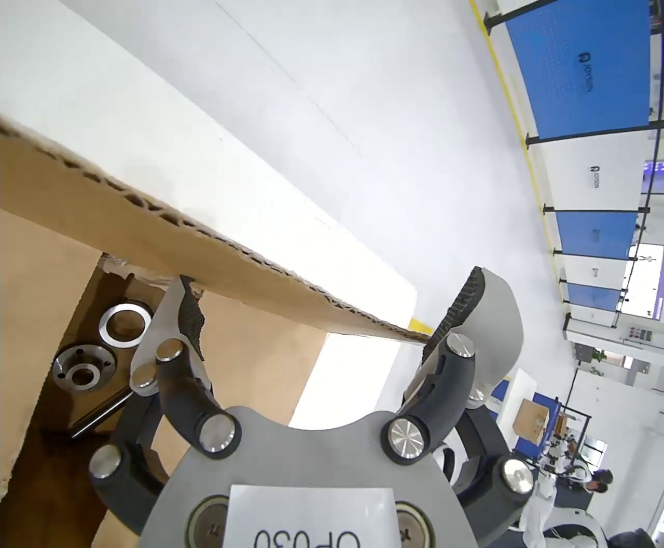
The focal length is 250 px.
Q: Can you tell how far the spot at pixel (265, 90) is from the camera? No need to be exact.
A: 0.9 m
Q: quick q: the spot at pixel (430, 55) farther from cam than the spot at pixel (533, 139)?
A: no
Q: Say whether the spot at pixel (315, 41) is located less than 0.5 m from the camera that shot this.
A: no
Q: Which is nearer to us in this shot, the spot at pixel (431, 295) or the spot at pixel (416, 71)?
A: the spot at pixel (416, 71)
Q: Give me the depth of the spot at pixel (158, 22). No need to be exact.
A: 0.7 m
